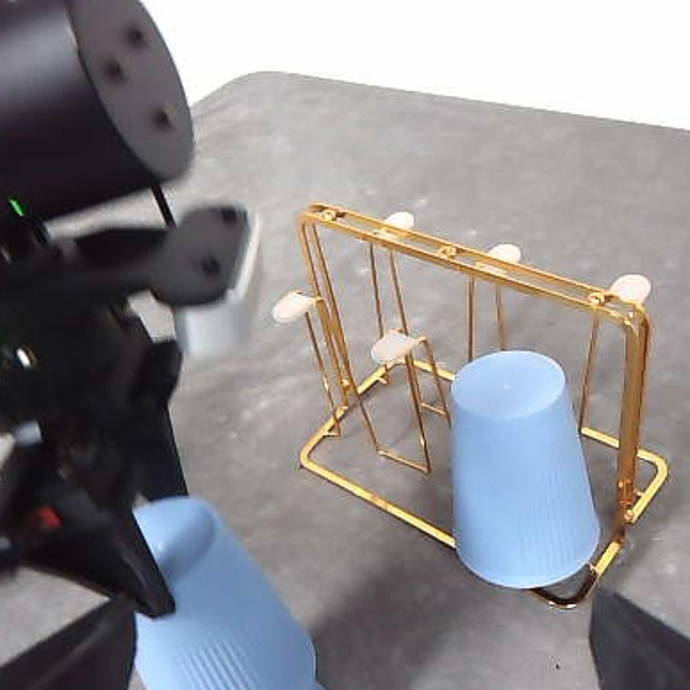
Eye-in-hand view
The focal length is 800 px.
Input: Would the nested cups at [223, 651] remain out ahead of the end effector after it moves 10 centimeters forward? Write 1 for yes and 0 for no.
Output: 1
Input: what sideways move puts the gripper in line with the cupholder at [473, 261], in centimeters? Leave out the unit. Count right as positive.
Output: +6
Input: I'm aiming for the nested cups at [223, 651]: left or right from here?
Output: left
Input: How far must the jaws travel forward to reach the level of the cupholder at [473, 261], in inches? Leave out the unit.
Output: 13
